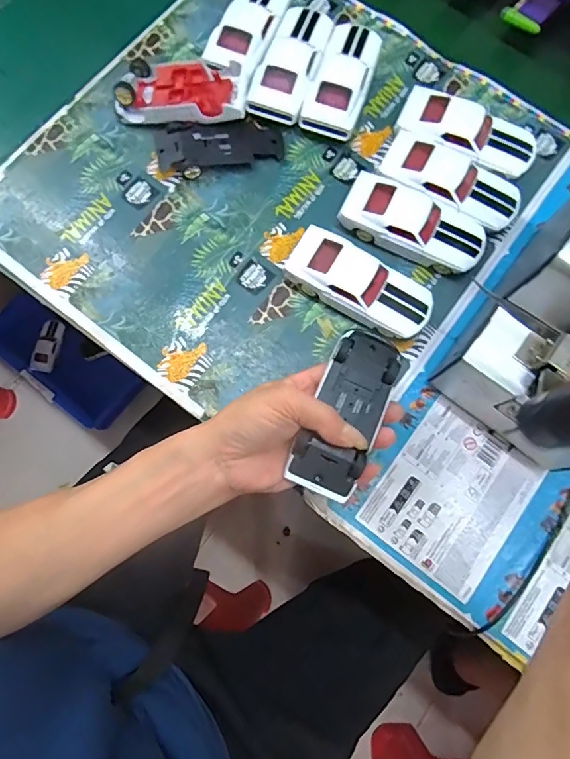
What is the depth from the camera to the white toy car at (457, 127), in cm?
43.8
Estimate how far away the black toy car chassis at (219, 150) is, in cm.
44.2
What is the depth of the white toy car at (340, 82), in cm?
45.1
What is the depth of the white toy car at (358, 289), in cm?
40.3
